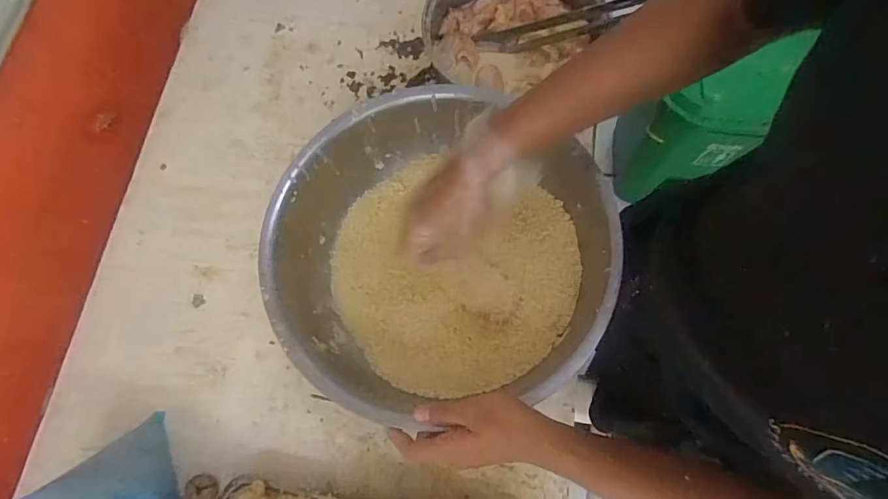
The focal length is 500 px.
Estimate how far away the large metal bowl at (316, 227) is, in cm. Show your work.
Edges: (257, 259), (623, 259)
Actual size ≈ 43.4 cm
Apparent size = 623 - 257 = 366 px
Depth = focal length * actual size / apparent size = 500 * 43.4 / 366 = 59.3 cm
